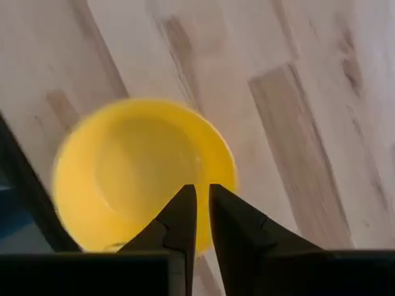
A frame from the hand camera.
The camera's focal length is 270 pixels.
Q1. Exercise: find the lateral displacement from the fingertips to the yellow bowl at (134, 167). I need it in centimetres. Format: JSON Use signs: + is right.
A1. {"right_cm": -4.5}

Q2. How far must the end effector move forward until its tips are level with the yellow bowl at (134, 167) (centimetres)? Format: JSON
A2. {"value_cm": 10.4}

